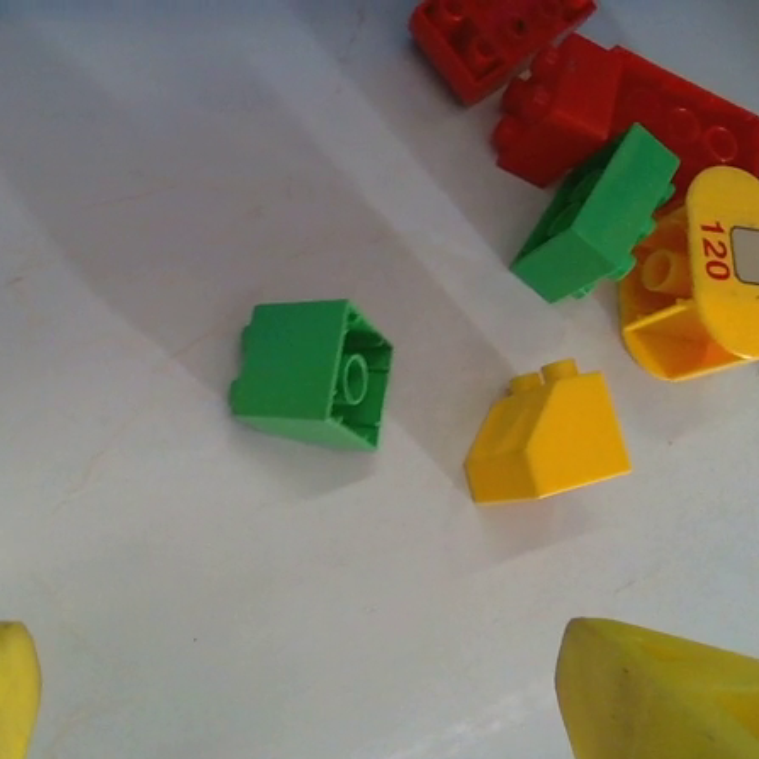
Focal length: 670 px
### Please find the distance between the loose green brick at (311, 374) and the gripper's fingertips.
about 8.3 centimetres

### How far must I translate sideways so my jaws align with the yellow wedge at (549, 437)?
right 6.7 centimetres

### how far till the fingertips are even with the yellow wedge at (549, 437)
about 8.5 centimetres

